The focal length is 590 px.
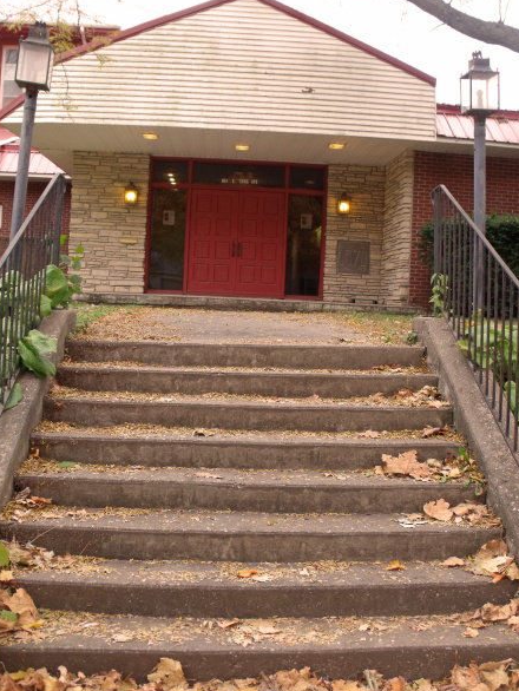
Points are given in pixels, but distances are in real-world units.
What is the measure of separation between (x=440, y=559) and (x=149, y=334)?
121 inches

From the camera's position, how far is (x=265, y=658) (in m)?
2.43

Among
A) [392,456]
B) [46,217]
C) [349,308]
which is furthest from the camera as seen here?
[349,308]

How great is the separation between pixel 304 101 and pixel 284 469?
292 inches

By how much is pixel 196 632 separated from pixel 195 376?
6.28ft

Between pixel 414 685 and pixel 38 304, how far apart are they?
134 inches

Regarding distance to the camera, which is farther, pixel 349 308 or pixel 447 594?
pixel 349 308

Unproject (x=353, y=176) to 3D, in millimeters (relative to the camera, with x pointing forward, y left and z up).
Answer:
(11212, -1773, 3200)

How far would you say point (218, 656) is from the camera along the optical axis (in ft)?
7.93

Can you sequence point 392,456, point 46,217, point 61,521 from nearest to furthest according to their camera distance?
point 61,521, point 392,456, point 46,217

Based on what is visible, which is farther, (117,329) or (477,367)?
(117,329)

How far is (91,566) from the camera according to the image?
2.82 meters

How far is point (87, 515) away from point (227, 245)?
8680mm

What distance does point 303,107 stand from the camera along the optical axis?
30.6ft

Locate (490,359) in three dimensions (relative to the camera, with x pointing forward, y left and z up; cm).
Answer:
(391, -152, -9)

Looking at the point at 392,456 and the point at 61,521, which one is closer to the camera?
the point at 61,521

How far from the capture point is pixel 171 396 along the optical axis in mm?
4069

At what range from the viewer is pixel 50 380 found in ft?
13.0

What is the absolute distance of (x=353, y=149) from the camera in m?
10.2

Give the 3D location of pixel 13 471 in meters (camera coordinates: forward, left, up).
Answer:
(3.20, 1.33, -0.68)

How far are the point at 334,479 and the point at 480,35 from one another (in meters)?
6.52

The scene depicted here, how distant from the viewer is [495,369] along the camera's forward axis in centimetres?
391

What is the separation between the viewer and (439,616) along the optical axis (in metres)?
2.73
